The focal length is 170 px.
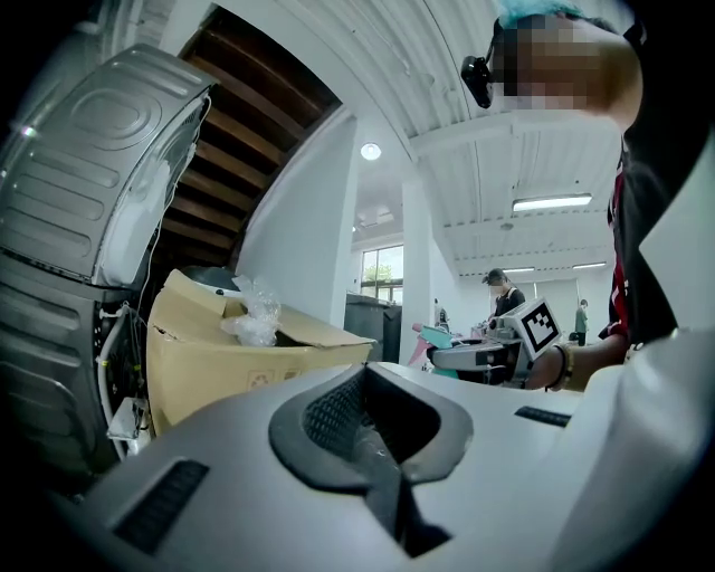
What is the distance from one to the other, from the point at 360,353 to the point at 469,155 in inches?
88.86

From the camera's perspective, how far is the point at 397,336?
161.6 centimetres

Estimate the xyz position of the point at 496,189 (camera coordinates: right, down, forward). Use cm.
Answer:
(191.8, -132.3, 177.9)

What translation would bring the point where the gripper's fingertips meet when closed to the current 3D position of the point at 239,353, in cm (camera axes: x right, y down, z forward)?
(-21.0, 6.5, 12.9)

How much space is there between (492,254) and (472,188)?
9.138ft

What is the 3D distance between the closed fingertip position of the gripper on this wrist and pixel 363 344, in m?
0.410

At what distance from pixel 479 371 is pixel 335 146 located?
153.1cm

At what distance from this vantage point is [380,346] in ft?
4.273

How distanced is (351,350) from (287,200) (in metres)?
1.418

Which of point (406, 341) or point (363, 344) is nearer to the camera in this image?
point (363, 344)

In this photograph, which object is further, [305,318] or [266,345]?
[305,318]

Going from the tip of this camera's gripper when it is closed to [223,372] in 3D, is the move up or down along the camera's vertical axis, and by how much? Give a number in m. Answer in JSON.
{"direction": "down", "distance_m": 0.094}

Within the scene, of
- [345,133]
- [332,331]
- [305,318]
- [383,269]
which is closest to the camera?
[332,331]

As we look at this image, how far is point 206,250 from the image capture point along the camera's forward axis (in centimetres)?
155.0

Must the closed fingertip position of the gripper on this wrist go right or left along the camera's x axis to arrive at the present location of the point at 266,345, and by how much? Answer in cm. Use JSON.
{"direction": "left", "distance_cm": 24.3}

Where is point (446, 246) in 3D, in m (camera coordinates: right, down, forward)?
(1.918, -0.829, 3.419)

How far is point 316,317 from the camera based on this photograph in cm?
77.9

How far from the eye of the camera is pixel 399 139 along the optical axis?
1.175 meters

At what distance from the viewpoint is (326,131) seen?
1304 millimetres

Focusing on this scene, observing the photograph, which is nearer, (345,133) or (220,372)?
(220,372)

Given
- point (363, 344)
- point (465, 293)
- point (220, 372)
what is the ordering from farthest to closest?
point (465, 293)
point (363, 344)
point (220, 372)

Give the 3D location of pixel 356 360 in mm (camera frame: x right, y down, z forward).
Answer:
(-6, 229, 479)

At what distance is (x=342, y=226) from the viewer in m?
0.839

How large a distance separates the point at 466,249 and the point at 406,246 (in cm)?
322.2

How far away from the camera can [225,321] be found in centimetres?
31.7

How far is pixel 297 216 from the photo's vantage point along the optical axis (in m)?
1.137

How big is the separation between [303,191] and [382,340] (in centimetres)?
136.1
